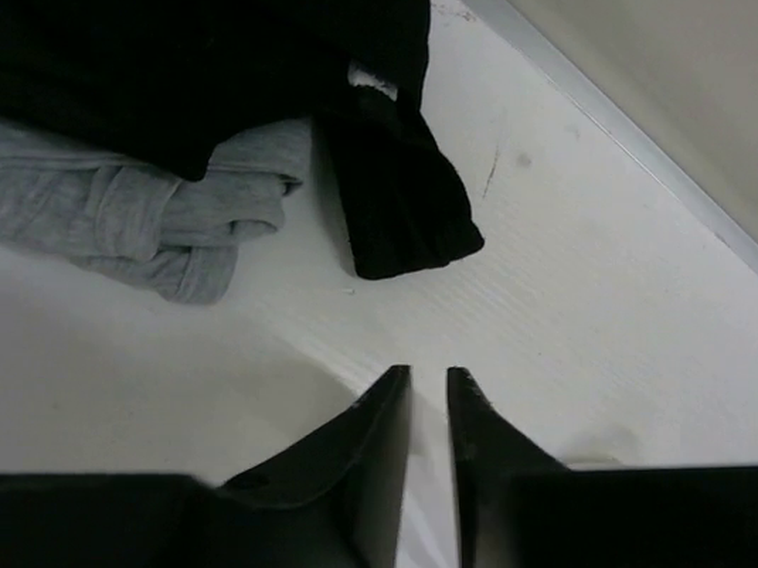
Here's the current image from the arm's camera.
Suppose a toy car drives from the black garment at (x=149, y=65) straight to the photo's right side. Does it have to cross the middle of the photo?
yes

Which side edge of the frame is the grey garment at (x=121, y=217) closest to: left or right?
left

